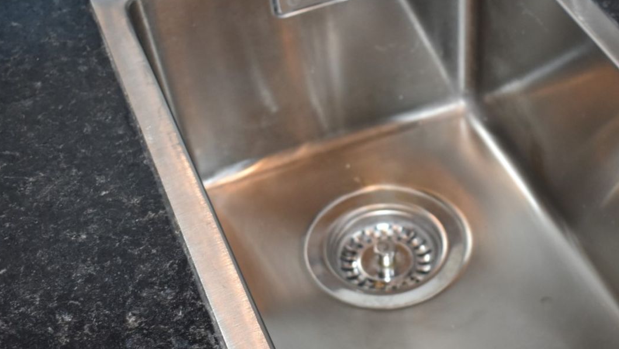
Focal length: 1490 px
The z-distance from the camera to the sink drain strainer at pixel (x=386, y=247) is 42.8 inches.
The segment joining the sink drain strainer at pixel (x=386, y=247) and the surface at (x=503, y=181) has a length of 4.1 inches.
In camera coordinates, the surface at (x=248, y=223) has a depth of 42.8 inches.
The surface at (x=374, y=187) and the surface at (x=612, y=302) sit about 8.3 inches from each other.
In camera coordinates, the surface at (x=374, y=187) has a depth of 44.2 inches.
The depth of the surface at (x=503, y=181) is 44.3 inches.
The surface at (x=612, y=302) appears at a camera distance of 40.4 inches.
